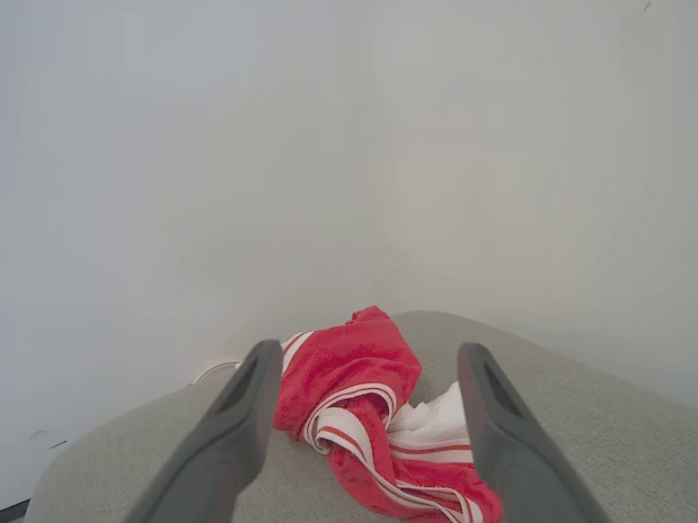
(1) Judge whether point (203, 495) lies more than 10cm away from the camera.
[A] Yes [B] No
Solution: [B]
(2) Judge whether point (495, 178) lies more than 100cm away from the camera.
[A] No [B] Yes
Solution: [A]
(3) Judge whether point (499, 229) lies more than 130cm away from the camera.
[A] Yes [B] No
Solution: [B]
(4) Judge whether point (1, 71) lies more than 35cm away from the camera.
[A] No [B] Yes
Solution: [B]
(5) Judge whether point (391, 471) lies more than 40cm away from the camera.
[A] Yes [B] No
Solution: [B]
